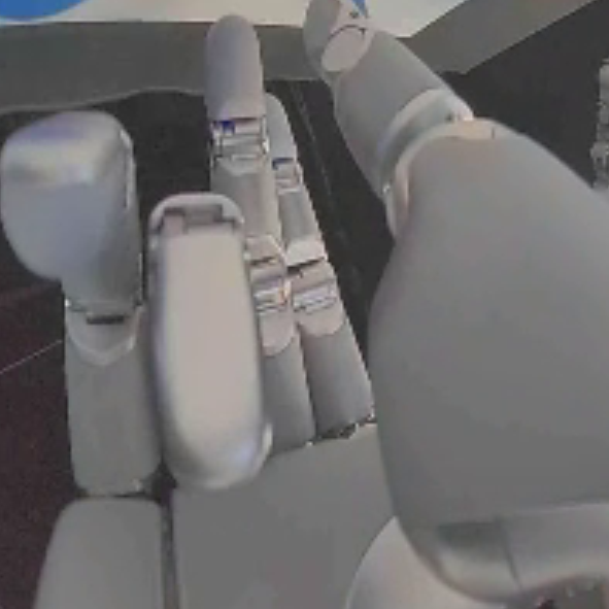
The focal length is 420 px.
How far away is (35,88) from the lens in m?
0.154

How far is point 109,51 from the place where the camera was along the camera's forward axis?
0.511 ft

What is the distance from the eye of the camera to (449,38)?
0.376 meters

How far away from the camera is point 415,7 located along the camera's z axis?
0.256 metres

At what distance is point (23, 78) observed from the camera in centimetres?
14.2

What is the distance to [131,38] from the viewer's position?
15.4 cm

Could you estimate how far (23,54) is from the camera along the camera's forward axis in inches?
5.02

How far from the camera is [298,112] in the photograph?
0.733m
